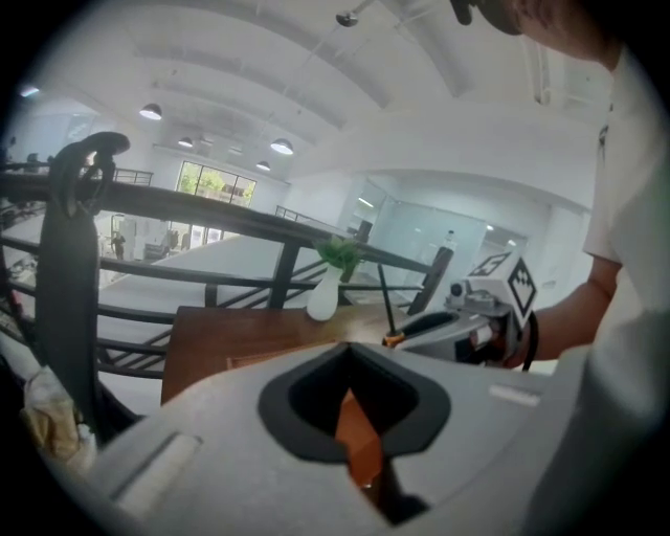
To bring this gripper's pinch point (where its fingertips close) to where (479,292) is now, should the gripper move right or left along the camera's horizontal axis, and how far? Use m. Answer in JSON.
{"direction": "right", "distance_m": 0.156}

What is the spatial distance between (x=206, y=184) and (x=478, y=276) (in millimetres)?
8027

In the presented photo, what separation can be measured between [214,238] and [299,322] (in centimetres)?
809.6

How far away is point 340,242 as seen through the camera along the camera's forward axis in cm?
51.1

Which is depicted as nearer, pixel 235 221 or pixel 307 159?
pixel 235 221

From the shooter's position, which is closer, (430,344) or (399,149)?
(430,344)

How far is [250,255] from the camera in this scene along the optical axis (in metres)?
1.808

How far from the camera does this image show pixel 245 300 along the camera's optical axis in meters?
1.921

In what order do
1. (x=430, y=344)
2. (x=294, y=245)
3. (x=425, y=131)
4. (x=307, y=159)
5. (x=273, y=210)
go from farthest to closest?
(x=273, y=210)
(x=307, y=159)
(x=425, y=131)
(x=294, y=245)
(x=430, y=344)

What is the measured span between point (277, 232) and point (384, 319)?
61.1 cm

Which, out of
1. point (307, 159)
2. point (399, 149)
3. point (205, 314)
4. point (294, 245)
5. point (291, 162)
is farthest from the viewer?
point (291, 162)

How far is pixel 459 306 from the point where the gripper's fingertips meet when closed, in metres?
0.149

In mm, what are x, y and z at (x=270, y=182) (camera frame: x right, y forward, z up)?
(-3147, 6042, 3593)

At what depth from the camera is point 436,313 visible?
17.9 cm

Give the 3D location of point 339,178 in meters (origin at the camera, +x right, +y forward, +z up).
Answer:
(-0.089, 3.728, 2.219)

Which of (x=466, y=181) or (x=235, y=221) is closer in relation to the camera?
(x=235, y=221)

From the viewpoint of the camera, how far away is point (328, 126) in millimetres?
3543

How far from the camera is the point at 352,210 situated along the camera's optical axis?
370.1 cm

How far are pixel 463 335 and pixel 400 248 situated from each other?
449.4 cm

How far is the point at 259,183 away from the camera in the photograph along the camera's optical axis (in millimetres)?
5834

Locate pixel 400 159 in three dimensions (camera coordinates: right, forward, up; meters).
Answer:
(0.895, 2.126, 1.659)

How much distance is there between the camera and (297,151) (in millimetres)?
5235

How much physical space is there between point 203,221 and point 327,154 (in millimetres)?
4697

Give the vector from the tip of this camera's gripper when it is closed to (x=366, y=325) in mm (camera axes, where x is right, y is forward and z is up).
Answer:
(91, 523, -197)

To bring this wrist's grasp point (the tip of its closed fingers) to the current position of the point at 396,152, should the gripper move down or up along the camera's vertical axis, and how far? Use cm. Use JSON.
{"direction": "up", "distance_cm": 191.1}

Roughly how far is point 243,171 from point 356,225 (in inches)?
210.94

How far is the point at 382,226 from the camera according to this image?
188.11 inches
